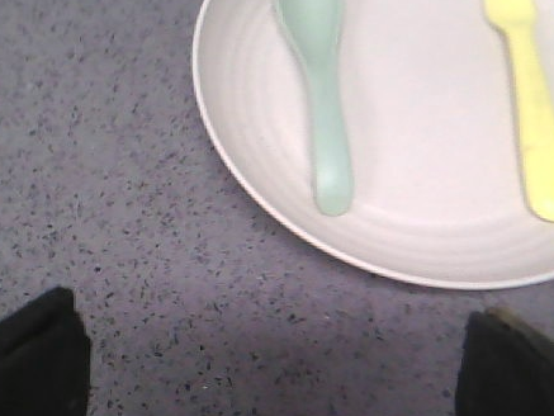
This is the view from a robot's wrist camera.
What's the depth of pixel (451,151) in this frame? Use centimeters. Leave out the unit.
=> 29.9
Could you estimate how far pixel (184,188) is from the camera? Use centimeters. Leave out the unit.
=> 29.2
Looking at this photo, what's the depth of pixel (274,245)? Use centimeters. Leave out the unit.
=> 27.9
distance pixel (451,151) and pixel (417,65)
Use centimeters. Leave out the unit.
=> 5.2
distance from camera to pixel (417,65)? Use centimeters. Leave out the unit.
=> 32.0
